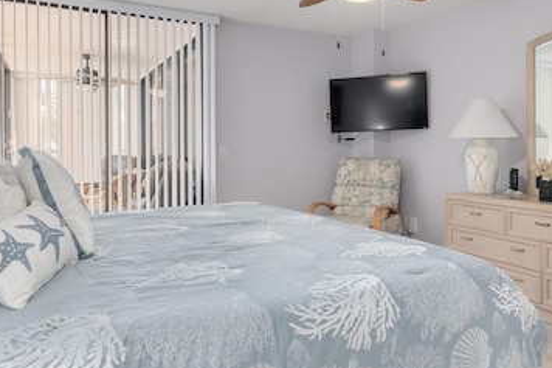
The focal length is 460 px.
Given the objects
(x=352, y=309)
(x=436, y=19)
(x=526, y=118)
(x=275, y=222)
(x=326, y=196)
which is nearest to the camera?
(x=352, y=309)

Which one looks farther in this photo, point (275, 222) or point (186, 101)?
point (186, 101)

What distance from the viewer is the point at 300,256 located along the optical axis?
1714 mm

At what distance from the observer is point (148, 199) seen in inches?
176

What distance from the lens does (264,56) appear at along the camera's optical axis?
4863 mm

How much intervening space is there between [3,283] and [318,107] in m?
4.33

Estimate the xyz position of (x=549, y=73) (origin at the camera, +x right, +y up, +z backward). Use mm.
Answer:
(2114, 856, -3438)

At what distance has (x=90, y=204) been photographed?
13.8ft

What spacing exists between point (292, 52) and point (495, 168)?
2.47 metres

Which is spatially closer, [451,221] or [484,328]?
[484,328]

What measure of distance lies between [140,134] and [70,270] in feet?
9.75

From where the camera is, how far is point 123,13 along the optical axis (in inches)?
162

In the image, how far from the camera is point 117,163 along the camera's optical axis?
4288 millimetres

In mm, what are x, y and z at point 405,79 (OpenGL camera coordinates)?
(1347, 1088, -4665)

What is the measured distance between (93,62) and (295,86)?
2.09 metres

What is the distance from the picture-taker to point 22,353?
1027 millimetres

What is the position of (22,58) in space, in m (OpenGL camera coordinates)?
(-2.89, 1.45, -5.22)

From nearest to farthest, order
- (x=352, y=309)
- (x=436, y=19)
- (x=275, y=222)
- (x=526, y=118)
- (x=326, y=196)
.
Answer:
(x=352, y=309) < (x=275, y=222) < (x=526, y=118) < (x=436, y=19) < (x=326, y=196)

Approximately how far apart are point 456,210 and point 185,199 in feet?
8.30

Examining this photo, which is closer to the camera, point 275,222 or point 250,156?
point 275,222

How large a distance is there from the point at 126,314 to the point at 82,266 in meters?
0.56

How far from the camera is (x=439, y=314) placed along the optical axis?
1458mm

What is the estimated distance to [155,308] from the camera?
1.22 metres
